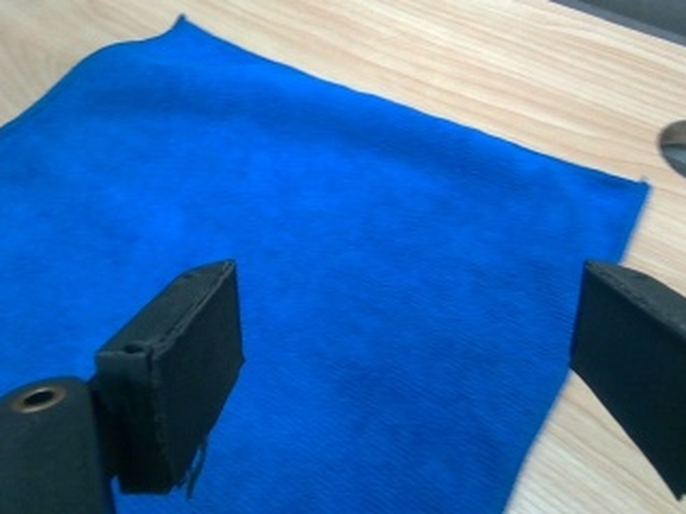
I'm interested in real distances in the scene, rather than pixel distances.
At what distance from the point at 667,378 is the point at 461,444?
0.334 ft

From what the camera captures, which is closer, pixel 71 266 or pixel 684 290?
pixel 684 290

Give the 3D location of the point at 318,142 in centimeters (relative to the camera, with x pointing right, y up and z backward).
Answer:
(-1.2, 5.9, -23.9)

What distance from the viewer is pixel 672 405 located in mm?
68

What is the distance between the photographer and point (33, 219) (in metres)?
0.225

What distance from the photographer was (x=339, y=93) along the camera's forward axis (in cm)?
25.1

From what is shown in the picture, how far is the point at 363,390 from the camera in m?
0.171

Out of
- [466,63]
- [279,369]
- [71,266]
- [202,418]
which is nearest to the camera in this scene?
[202,418]

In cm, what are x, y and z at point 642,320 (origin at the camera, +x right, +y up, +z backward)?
(4.9, -1.0, -7.4)

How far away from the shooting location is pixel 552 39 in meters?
0.283

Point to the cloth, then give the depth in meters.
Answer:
[290,183], 0.228 meters

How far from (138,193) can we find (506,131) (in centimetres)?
18.9

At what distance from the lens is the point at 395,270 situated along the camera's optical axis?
0.198 meters

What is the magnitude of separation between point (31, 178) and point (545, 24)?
31.1 centimetres

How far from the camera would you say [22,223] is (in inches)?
8.83

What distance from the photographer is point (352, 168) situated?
23.0 cm

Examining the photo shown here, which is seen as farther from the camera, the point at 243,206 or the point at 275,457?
the point at 243,206

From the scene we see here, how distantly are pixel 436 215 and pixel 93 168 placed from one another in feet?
0.569
